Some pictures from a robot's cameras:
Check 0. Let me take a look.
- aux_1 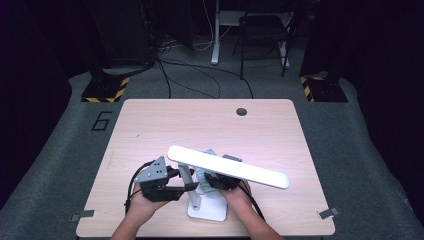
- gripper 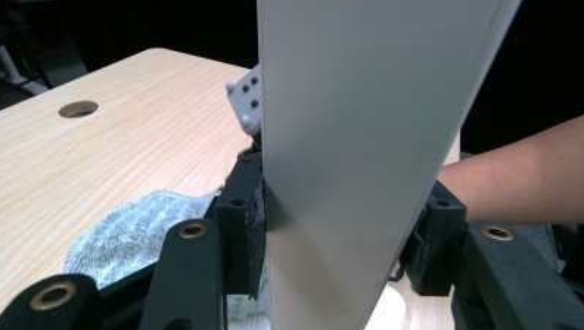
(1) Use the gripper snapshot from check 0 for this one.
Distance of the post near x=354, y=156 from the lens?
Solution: 7.3 cm
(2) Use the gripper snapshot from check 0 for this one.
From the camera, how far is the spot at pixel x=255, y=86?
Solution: 18.5 cm
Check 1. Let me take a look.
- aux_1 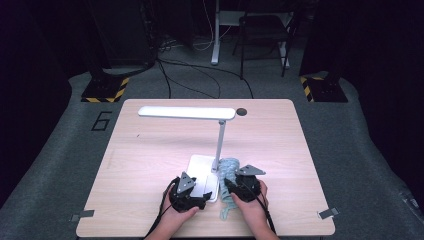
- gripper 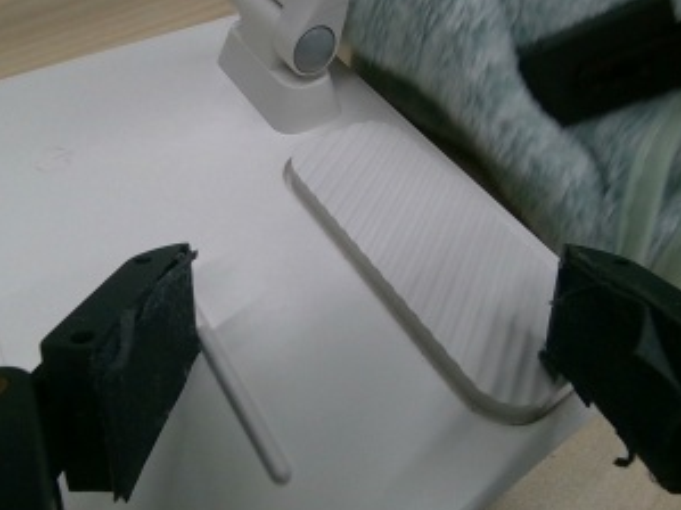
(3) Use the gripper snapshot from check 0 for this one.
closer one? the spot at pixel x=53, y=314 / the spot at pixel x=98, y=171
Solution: The spot at pixel x=53, y=314
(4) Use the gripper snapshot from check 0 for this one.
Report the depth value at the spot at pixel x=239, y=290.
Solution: 8.0 cm
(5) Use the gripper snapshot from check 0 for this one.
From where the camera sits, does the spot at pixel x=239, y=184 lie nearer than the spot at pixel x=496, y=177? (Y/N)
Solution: Y
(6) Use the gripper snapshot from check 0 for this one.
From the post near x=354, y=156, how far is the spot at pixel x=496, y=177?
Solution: 24.3 cm
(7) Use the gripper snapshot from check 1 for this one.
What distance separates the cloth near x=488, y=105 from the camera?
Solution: 13.0 cm
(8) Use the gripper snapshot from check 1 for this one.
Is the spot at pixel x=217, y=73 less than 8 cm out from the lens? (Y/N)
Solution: N
